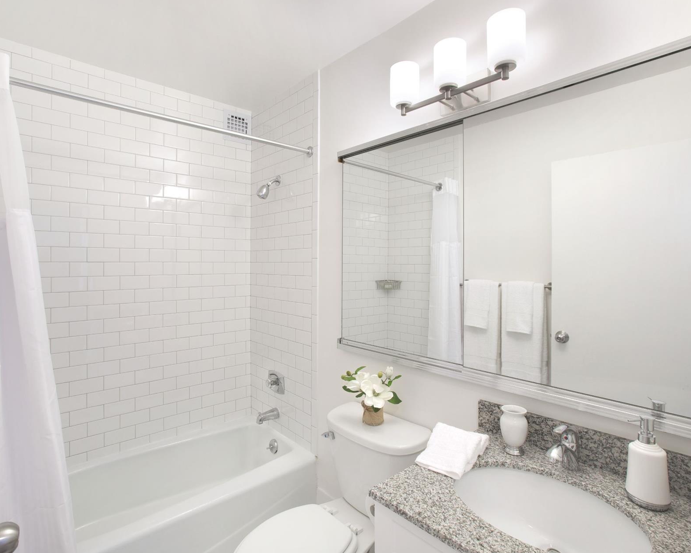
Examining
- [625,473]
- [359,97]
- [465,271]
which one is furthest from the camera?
[359,97]

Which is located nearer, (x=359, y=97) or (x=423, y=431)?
(x=423, y=431)

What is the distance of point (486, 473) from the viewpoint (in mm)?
1126

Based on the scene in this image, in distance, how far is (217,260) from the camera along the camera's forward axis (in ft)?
8.24

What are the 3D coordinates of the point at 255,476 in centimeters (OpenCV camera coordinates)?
(-46, 101, 183)

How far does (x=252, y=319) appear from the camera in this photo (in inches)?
104

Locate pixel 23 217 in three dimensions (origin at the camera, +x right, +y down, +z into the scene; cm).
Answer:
(-91, -17, 102)

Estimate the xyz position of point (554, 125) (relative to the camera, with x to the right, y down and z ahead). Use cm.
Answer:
(67, -49, 118)

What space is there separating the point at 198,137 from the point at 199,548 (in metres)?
2.29

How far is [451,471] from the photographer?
3.48 ft

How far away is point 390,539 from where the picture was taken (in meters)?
1.01

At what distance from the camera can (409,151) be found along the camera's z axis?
1.62m

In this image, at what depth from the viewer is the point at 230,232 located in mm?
2574

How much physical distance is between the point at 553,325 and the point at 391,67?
1214 mm

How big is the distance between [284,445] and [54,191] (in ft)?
6.30

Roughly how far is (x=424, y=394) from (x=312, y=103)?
5.63 feet

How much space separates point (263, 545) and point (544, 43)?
1.96m

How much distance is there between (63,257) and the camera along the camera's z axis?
6.44ft

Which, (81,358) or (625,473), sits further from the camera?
(81,358)

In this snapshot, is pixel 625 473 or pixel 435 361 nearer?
pixel 625 473

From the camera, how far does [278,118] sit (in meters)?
2.43

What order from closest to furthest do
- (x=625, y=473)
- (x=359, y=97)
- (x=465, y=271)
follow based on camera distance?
(x=625, y=473) < (x=465, y=271) < (x=359, y=97)

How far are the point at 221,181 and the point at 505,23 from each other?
6.43 feet
